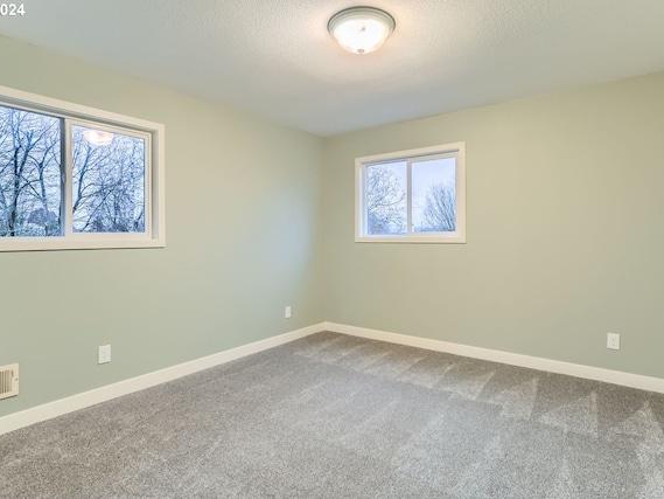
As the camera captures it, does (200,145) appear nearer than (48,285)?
No

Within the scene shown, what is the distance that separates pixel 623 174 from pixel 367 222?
2.42m

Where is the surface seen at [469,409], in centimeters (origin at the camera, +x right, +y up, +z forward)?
(92, -106, 241)

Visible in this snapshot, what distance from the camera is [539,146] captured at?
3.07m

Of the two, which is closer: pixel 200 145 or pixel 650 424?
pixel 650 424

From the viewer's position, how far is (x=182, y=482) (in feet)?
5.67

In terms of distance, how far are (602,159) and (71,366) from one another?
4127mm

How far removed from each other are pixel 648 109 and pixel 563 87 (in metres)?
0.60

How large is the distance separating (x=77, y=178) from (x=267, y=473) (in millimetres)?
2302

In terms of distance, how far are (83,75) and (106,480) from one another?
2.46 m

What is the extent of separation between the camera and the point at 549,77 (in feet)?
8.83

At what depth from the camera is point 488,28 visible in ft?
6.77

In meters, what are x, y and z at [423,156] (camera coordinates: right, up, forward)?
(0.95, 0.97, 3.78)

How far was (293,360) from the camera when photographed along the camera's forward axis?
3.44 meters

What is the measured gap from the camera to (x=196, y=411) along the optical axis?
8.00 feet

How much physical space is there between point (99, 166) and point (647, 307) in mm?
4166

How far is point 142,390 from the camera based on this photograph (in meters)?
2.81

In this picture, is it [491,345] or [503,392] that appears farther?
[491,345]

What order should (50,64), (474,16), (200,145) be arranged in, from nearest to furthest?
(474,16) → (50,64) → (200,145)

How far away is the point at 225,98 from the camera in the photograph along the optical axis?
10.6 feet

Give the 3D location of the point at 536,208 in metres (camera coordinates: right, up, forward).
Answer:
(1.76, 0.35, 3.10)

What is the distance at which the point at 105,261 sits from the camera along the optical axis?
8.81 feet

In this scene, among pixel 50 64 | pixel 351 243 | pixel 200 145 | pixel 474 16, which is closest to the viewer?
pixel 474 16
